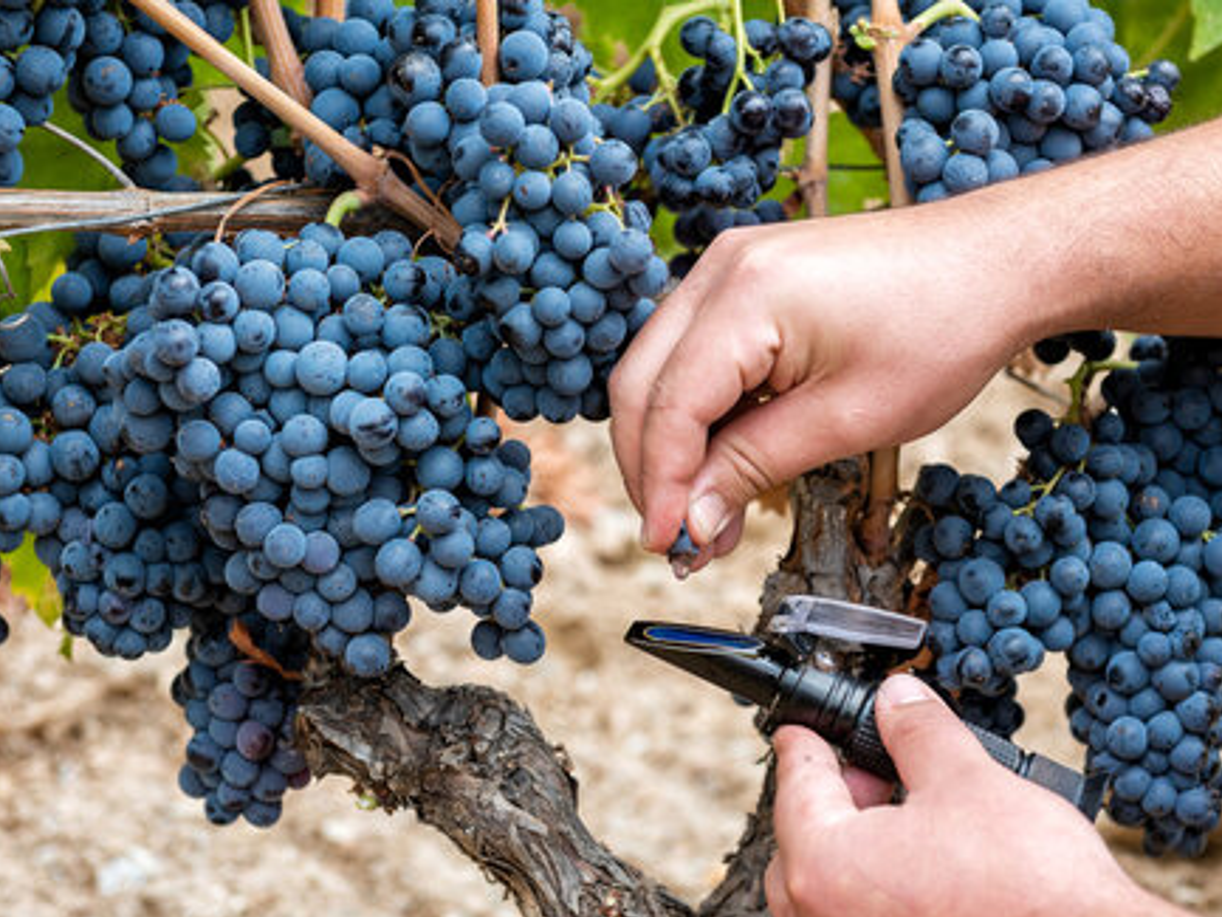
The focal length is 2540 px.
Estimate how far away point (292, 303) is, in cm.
80.0
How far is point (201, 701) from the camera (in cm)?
92.5
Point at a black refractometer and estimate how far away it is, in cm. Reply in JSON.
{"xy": [828, 687], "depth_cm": 82.6}
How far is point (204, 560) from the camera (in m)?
0.87
